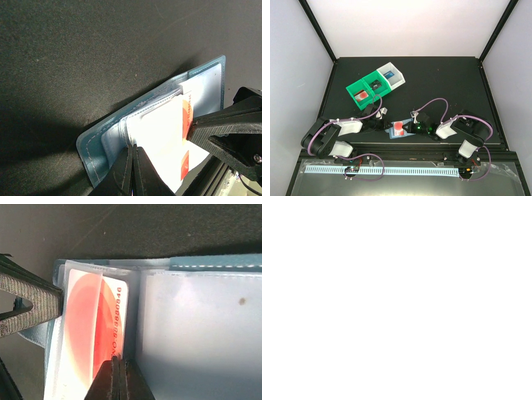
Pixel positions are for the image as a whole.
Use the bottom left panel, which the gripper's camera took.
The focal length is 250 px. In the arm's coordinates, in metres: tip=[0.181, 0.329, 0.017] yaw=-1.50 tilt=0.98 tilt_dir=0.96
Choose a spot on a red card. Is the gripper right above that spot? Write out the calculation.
Red card: at (86, 325)
Where the gripper would land: (141, 368)
Gap right in the picture ≈ -0.021 m
Gap up in the picture ≈ 0.019 m
Picture right, in the arm's axes = (cos(yaw), sin(yaw)) = (cos(-1.50), sin(-1.50)) = (0.071, -0.997)
Picture up, in the arm's axes = (-sin(yaw), cos(yaw)) = (0.997, 0.071)
Move = gap right × picture right + gap up × picture up = -0.021 × (0.071, -0.997) + 0.019 × (0.997, 0.071) = (0.017, 0.022) m
Goal = tip + move = (0.181, 0.329) + (0.017, 0.022) = (0.198, 0.351) m
Distance to move = √(0.017² + 0.022²) = 0.028 m
Lined up (within 0.02 m)? 0.028 ≥ 0.02, so no
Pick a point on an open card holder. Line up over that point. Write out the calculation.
Open card holder: at (228, 325)
Where the gripper would land: (141, 368)
Gap right in the picture ≈ 0.038 m
Gap up in the picture ≈ 0.019 m
Picture right, in the arm's axes = (cos(yaw), sin(yaw)) = (cos(-1.50), sin(-1.50)) = (0.071, -0.997)
Picture up, in the arm's axes = (-sin(yaw), cos(yaw)) = (0.997, 0.071)
Move = gap right × picture right + gap up × picture up = 0.038 × (0.071, -0.997) + 0.019 × (0.997, 0.071) = (0.022, -0.037) m
Goal = tip + move = (0.181, 0.329) + (0.022, -0.037) = (0.203, 0.292) m
Distance to move = √(0.022² + (-0.037)²) = 0.043 m
Lined up already (within 0.02 m)? 0.043 ≥ 0.02, so no
